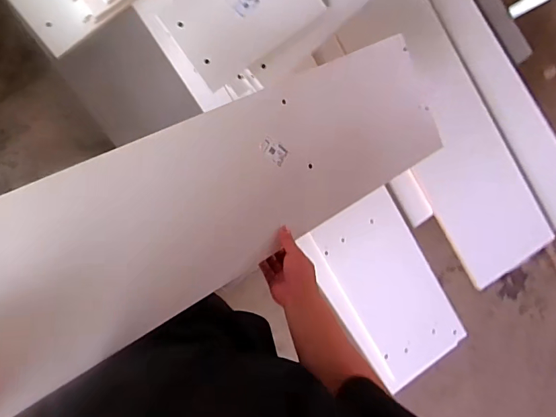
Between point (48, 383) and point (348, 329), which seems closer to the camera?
point (48, 383)

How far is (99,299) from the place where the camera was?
600mm

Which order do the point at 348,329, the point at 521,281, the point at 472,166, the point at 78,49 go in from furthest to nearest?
the point at 521,281 > the point at 472,166 > the point at 348,329 > the point at 78,49

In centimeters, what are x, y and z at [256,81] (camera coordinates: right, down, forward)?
(-5.6, -30.8, 99.2)

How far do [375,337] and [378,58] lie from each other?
783mm

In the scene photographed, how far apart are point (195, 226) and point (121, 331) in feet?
0.728

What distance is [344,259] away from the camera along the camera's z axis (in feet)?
4.056

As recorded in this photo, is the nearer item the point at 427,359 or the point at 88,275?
the point at 88,275

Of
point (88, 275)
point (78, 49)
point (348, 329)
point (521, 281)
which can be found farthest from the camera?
point (521, 281)

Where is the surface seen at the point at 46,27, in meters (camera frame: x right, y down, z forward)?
(-0.530, -0.418, 0.855)

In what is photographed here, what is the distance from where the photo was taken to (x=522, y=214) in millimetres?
1375

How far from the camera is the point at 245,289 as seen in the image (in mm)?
1157

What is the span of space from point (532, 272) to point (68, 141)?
2.007m

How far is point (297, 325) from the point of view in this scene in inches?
26.55

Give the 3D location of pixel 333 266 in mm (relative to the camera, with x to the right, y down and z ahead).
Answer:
(147, 163, 1218)

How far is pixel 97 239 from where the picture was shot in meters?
0.604

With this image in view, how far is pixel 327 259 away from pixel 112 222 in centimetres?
72.4

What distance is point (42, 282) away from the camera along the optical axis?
21.99 inches

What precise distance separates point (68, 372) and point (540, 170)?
1.510 meters

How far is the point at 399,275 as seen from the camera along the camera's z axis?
1.276 meters

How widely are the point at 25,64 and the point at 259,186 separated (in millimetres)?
1166

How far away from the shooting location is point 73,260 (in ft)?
1.921

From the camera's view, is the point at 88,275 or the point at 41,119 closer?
the point at 88,275
